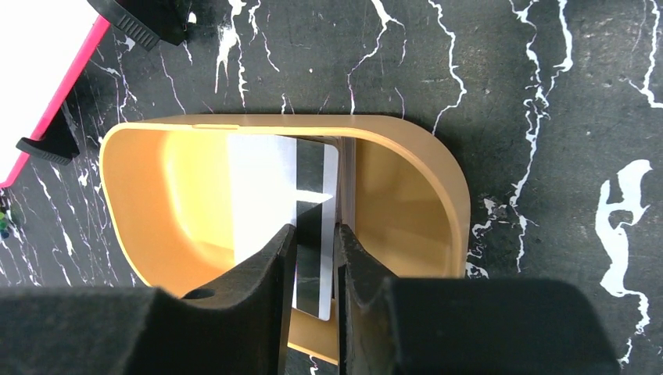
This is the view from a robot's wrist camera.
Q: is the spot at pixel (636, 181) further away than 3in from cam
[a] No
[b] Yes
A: [b] Yes
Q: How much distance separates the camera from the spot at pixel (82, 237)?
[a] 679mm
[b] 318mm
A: [b] 318mm
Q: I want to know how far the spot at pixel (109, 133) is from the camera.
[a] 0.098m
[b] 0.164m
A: [b] 0.164m
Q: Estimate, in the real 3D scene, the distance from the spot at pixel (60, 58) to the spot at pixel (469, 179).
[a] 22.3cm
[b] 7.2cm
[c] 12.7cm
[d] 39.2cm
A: [a] 22.3cm
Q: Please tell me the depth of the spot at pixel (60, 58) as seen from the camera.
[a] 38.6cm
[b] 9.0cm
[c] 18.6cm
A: [c] 18.6cm
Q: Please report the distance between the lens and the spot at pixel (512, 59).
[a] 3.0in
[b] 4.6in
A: [b] 4.6in
